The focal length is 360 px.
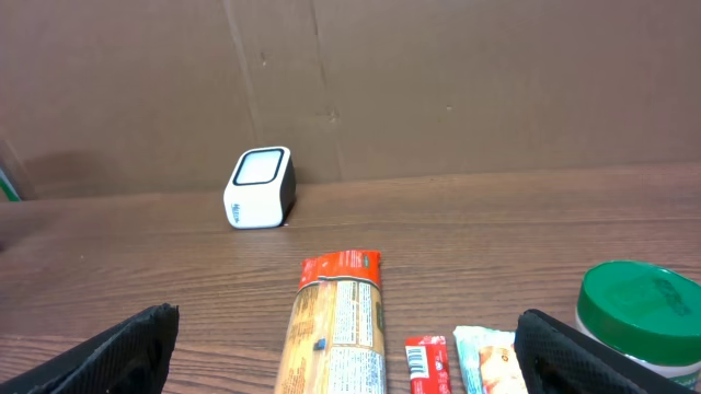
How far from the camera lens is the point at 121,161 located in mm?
738

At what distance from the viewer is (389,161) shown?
618 millimetres

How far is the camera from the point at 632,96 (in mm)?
502

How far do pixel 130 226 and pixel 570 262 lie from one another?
655 millimetres

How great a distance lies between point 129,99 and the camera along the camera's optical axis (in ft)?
2.20

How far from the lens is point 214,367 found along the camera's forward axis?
0.32 m

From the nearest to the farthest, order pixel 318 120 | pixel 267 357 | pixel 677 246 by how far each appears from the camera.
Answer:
pixel 267 357 → pixel 677 246 → pixel 318 120

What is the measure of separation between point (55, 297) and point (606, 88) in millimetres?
801

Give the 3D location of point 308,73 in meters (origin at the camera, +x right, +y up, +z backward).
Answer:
(-0.064, 0.200, -0.581)

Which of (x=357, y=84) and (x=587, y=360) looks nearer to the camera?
(x=587, y=360)

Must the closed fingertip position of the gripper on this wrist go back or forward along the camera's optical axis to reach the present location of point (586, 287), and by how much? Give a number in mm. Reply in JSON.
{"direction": "forward", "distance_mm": 135}

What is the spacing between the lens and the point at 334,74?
0.57 meters

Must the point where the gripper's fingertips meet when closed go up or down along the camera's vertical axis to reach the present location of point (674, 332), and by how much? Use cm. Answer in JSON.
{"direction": "down", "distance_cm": 3.9}

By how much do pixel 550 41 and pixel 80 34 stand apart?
78.0cm

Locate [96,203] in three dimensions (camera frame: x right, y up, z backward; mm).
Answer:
(-530, -16, -745)

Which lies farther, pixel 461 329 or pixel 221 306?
pixel 221 306

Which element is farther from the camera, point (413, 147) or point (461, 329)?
point (413, 147)

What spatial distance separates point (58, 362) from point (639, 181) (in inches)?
24.89

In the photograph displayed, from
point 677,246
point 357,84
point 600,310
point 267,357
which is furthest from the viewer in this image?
point 357,84

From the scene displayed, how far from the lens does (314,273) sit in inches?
14.51

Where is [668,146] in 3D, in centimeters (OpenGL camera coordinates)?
(47.5, 7.3, -52.0)

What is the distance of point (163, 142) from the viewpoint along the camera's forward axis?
697 mm

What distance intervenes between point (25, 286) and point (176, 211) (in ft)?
0.74

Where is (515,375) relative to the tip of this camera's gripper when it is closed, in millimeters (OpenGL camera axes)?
(103, -76, -121)

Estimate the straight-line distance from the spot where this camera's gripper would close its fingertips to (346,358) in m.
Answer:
0.19

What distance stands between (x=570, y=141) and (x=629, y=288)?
0.39m

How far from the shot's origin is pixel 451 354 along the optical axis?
0.29m
